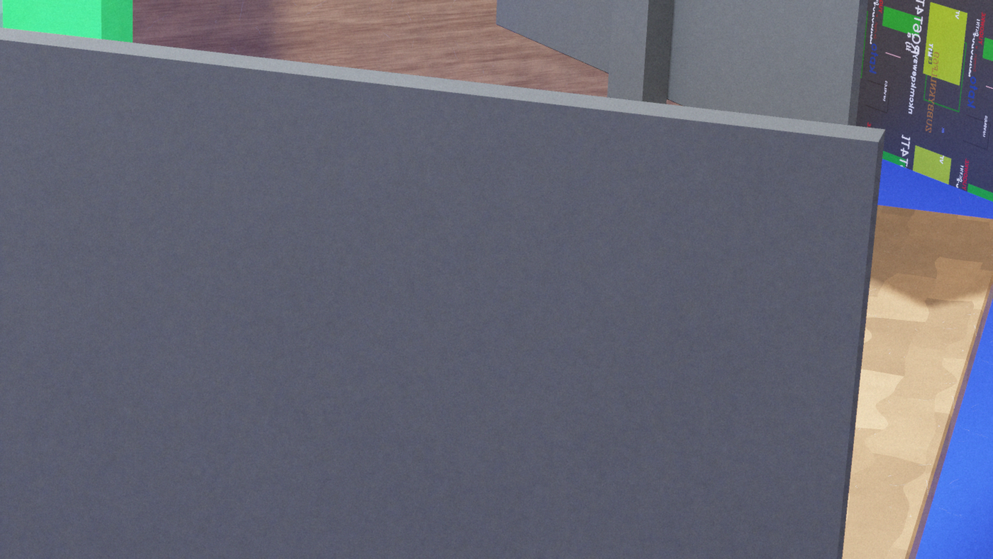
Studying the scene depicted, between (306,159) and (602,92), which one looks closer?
(306,159)

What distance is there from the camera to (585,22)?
2.134m

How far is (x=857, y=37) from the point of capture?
179.7cm

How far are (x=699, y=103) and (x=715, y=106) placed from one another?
0.079 ft

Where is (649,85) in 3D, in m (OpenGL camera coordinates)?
(0.130, 0.165, -2.018)

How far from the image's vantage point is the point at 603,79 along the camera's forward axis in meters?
5.529

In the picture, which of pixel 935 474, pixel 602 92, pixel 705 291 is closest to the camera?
pixel 705 291

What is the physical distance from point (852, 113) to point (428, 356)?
0.898 metres

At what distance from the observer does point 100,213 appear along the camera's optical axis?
1.010m

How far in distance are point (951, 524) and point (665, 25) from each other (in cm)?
201.4

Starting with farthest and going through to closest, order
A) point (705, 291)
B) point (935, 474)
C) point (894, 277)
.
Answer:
point (894, 277) > point (935, 474) > point (705, 291)

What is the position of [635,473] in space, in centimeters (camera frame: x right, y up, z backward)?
(5.7, -8.0, -97.6)

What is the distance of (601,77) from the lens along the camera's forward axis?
18.125 feet

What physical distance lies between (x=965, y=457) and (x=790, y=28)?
236.2 cm

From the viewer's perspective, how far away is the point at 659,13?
200.1 centimetres

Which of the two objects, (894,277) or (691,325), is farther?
(894,277)

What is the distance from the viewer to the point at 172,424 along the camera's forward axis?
1031mm

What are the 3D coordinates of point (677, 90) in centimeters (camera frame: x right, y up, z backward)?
(15.3, 16.1, -201.8)

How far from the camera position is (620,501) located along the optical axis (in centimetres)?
98.1

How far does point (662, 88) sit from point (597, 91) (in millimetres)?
3516

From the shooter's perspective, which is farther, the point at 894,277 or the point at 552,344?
the point at 894,277

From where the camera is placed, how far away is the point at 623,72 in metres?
2.039

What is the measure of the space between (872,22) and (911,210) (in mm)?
3733
